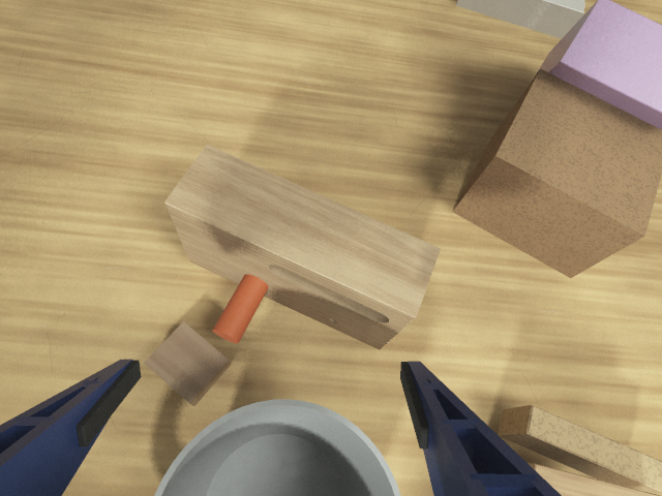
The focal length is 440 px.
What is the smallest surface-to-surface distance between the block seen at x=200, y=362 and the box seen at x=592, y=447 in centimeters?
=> 14.6 centimetres.
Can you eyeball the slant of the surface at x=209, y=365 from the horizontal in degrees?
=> 0 deg.
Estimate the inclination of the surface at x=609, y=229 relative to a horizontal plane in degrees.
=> 90 deg.
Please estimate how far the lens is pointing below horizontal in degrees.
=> 64 deg.
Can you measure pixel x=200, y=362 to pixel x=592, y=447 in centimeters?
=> 19.2 centimetres.
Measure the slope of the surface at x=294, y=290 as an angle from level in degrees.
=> 90 deg.
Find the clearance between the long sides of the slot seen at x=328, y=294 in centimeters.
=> 1.2 centimetres.
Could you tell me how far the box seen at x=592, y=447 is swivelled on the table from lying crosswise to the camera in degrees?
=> 22 deg.
